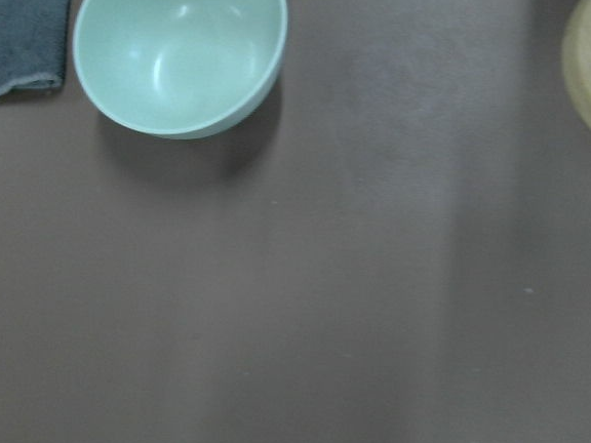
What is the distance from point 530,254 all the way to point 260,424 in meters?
0.199

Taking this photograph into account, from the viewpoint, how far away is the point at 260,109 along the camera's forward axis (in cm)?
33.2

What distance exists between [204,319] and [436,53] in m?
0.236

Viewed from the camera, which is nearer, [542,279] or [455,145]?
[542,279]

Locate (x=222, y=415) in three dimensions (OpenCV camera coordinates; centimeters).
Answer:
(-4.7, 12.4, 30.1)

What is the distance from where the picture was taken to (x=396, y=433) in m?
0.284

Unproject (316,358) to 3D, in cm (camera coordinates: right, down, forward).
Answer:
(1.3, 8.6, 29.9)

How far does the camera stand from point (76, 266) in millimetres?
333

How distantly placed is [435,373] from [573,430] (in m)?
0.082

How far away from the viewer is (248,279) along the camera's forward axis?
313mm

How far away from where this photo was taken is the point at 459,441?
27.9 cm

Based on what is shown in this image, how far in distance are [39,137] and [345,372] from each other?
0.907 feet

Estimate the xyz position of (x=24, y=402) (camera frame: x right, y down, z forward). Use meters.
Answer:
(-0.183, 0.122, 0.322)

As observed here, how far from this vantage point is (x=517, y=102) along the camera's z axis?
0.307 m

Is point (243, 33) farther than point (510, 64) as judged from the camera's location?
Yes

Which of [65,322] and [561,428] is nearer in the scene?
[561,428]

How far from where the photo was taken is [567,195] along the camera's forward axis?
11.53 inches

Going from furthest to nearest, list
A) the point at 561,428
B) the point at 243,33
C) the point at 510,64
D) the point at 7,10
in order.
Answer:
1. the point at 7,10
2. the point at 243,33
3. the point at 510,64
4. the point at 561,428

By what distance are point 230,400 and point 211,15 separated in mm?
263

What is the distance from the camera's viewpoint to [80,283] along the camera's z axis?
33.0 centimetres

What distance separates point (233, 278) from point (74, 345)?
118mm

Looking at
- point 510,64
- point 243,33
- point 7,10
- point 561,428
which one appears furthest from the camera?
point 7,10

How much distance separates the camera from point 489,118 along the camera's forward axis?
308 millimetres
